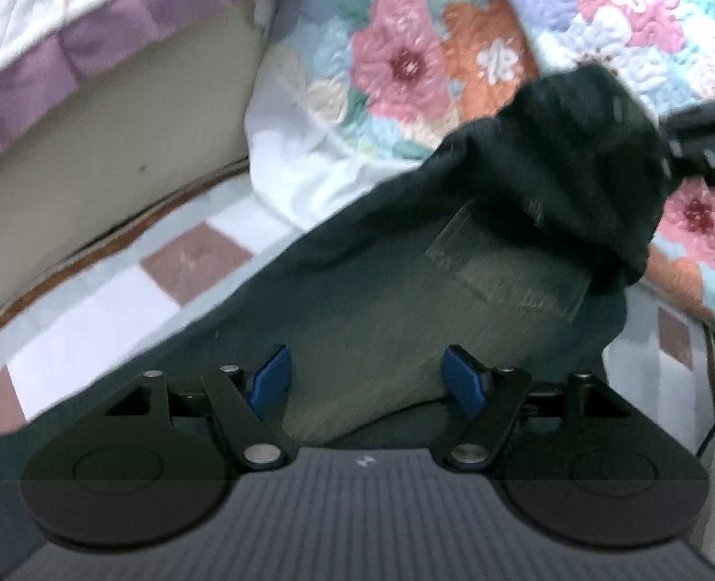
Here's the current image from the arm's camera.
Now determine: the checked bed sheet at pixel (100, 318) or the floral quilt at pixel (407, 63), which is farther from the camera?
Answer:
floral quilt
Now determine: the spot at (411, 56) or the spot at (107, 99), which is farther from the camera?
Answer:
spot at (411, 56)
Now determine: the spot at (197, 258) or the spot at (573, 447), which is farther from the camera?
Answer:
spot at (197, 258)
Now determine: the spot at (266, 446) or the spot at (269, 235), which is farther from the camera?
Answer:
spot at (269, 235)
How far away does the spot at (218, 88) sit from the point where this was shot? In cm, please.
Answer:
27.3
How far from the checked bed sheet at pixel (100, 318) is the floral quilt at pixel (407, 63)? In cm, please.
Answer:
38.9
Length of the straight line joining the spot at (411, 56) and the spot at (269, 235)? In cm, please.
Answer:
26.4
